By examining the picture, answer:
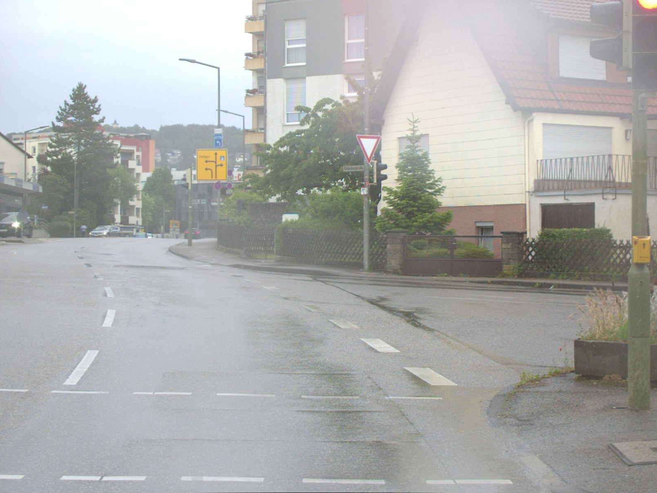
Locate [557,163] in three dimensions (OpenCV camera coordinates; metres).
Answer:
(6.10, -2.20, 37.56)

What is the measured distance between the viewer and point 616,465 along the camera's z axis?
8.44 meters

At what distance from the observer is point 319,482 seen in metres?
8.19

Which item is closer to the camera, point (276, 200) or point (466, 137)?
point (466, 137)

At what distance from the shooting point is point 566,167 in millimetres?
37671

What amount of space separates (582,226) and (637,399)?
2351 cm

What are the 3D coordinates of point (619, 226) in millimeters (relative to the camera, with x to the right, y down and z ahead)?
(7179, -492, 34750)

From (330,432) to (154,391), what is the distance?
8.69ft

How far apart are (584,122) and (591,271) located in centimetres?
672

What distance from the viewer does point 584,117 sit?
38047mm

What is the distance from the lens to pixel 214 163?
67077 mm

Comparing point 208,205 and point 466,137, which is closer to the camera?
point 466,137

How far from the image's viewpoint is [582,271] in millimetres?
32959

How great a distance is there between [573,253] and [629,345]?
70.8ft

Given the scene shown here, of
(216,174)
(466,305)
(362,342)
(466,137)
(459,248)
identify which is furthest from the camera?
(216,174)

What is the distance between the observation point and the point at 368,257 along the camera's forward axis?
3751 cm

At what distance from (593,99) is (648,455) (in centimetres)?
3071

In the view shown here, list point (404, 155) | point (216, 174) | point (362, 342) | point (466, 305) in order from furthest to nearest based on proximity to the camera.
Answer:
1. point (216, 174)
2. point (404, 155)
3. point (466, 305)
4. point (362, 342)

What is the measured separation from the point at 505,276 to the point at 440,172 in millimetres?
4644

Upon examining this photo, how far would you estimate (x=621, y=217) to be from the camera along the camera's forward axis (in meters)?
34.9

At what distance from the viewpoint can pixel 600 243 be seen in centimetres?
3246

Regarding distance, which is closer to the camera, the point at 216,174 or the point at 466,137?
the point at 466,137

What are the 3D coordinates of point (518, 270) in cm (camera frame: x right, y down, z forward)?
(454, 58, 3369)
